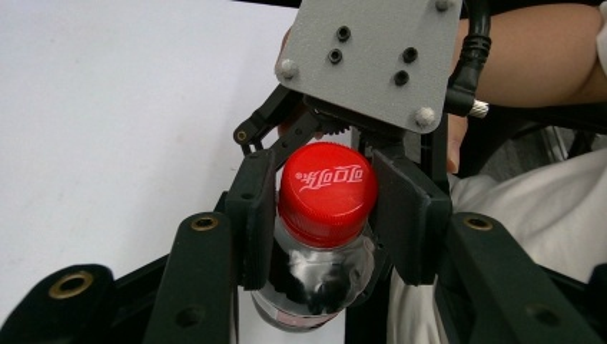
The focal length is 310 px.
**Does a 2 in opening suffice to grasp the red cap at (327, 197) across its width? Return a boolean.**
True

